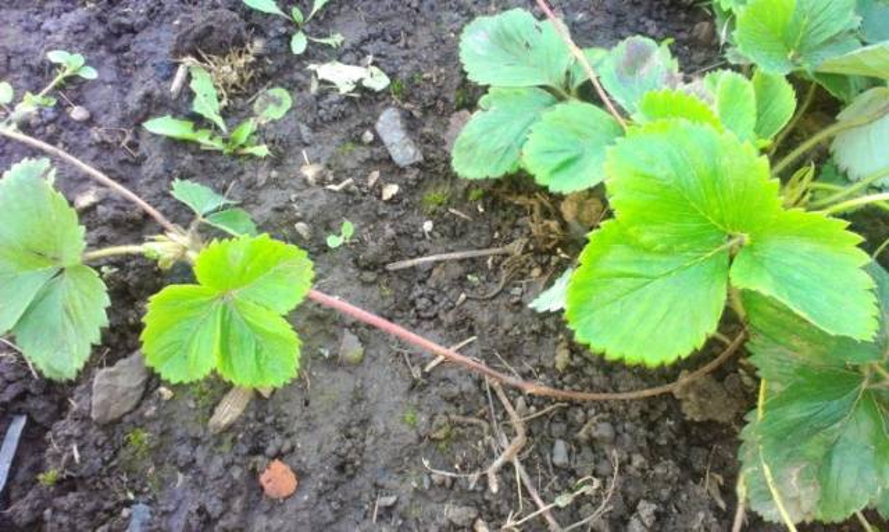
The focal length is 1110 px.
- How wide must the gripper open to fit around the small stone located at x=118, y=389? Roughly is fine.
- 1 inch
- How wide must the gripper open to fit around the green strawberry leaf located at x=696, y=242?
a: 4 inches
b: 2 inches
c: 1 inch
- a
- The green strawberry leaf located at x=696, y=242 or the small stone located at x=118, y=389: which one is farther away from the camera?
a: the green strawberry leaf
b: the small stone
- b
